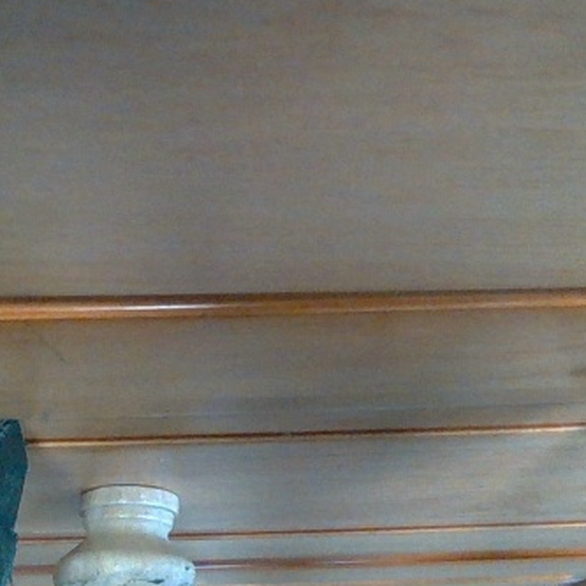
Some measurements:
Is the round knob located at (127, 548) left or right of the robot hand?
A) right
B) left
B
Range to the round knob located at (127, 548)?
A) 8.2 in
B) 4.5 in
B
